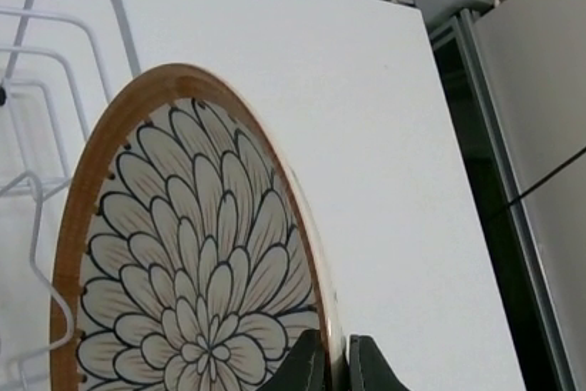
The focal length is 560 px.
Moving the petal-patterned plate located at (193,276) which way, left or right, would make it less off-centre in the picture?
[a] right
[b] left
a
After spinning the image half a turn, is the rack located at (14,93) on the left-hand side?
[a] yes
[b] no
b
Which half of the photo would you search to find the part of the rack located at (14,93), right or left?
[a] left
[b] right
a
